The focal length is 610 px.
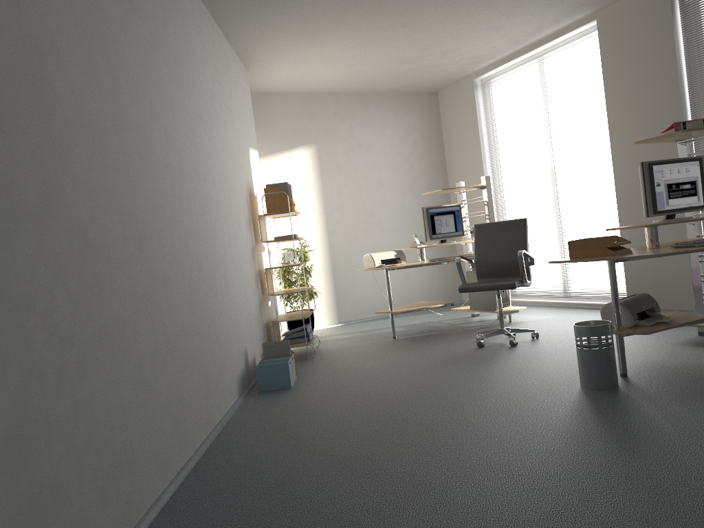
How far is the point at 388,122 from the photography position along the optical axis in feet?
27.0

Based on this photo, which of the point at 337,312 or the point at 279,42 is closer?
the point at 279,42

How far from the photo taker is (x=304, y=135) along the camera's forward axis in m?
7.69

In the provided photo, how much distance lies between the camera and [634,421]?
2.88m

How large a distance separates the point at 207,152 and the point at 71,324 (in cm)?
245

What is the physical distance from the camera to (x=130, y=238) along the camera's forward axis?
264 centimetres

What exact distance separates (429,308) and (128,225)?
4.09m

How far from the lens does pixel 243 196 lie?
5390 millimetres

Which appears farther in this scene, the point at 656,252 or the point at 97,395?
the point at 656,252

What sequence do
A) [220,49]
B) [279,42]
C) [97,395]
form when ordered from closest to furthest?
1. [97,395]
2. [220,49]
3. [279,42]

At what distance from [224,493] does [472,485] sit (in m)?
1.05

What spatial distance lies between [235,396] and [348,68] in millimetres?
4214

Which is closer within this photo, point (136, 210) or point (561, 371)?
point (136, 210)

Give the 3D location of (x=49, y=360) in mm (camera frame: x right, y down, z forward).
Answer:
(-923, 295, 1863)

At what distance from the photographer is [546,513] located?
2.08 metres

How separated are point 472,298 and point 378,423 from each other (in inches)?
138

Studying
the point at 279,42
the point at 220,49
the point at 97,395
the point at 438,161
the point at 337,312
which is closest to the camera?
the point at 97,395

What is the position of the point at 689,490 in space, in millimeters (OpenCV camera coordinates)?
(1172, 786, 2115)

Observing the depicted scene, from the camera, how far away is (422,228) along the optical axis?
8.41 meters

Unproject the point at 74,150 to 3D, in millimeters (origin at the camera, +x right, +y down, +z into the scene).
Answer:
(-1003, -411, 2205)

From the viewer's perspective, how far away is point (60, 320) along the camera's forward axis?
1954 millimetres

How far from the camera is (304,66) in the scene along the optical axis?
663 cm

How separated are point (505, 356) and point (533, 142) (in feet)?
11.6
